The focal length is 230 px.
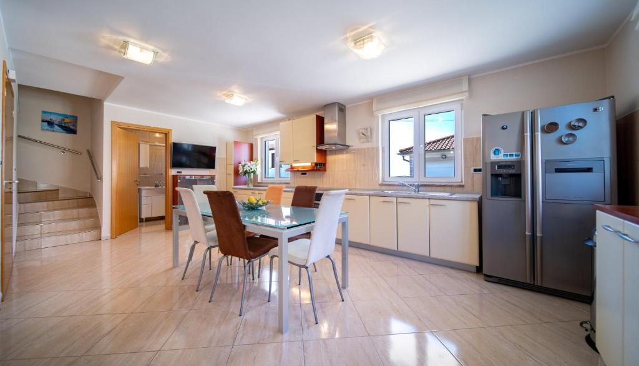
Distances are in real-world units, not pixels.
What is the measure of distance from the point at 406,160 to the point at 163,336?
10.9 ft

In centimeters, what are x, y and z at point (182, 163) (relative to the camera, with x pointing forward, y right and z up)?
(480, -283, 39)

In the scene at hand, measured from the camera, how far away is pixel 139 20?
1892 millimetres

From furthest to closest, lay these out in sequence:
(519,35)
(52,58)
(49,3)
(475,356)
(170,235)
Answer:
1. (170,235)
2. (52,58)
3. (519,35)
4. (49,3)
5. (475,356)

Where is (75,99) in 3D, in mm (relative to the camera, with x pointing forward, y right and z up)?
(4508, -4741, 1617)

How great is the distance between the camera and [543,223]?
2.03m

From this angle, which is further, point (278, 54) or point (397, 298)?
point (278, 54)

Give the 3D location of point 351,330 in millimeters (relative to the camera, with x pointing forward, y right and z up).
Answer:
(1558, 215, -990)

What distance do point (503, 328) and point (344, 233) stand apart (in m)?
1.28

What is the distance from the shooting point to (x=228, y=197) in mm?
1648

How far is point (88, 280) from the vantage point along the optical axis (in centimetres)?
232

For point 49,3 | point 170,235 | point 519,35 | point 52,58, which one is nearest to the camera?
point 49,3

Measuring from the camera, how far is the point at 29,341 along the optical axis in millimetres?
1438

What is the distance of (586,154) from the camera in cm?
186

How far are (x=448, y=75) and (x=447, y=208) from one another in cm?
167

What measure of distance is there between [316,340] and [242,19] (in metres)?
2.44

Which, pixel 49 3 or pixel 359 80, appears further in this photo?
pixel 359 80

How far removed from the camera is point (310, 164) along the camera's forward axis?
4.26 metres

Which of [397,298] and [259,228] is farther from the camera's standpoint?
[397,298]

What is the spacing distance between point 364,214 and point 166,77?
3.15m

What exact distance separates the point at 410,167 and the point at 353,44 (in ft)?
6.36

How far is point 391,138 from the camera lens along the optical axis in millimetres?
3652

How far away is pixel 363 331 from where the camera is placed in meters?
1.54
